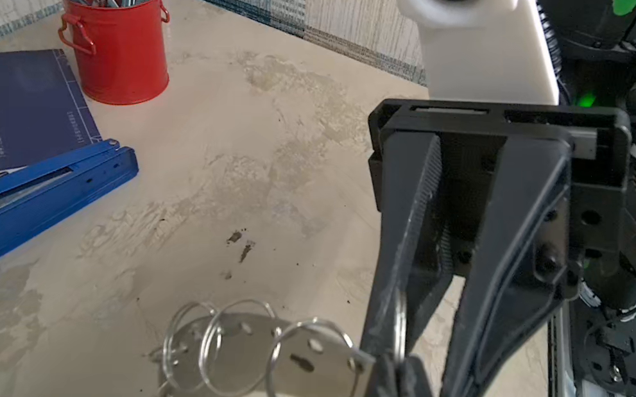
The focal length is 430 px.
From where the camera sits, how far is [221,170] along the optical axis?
1.610ft

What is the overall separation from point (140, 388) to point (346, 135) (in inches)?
12.60

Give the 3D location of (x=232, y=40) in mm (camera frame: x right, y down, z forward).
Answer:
(-126, -226, 659)

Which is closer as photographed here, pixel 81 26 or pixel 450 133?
pixel 450 133

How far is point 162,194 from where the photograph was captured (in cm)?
46.4

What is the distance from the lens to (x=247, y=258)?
16.83 inches

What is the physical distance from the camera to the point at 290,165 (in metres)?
0.507

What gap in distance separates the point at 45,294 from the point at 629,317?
1.708 feet

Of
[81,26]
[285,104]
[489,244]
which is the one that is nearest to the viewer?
[489,244]

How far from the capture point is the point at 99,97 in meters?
0.532

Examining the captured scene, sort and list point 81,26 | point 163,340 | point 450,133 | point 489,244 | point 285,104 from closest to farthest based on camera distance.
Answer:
point 489,244 < point 450,133 < point 163,340 < point 81,26 < point 285,104

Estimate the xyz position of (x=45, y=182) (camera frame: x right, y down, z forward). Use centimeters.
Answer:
(-23.4, -1.8, 43.3)

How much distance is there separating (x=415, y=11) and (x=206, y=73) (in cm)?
50.9

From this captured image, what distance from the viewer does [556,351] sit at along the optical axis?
0.405 meters

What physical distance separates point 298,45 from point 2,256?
433 mm

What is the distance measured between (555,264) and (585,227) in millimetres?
25

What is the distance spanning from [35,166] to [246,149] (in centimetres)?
18.6

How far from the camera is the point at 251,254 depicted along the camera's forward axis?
430mm

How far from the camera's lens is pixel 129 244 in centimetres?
42.7

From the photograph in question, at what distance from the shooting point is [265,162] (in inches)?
19.87

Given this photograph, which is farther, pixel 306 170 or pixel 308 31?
pixel 308 31

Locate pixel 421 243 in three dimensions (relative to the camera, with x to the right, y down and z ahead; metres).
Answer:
(0.037, 0.015, 0.155)

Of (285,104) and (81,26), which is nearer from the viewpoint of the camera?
(81,26)
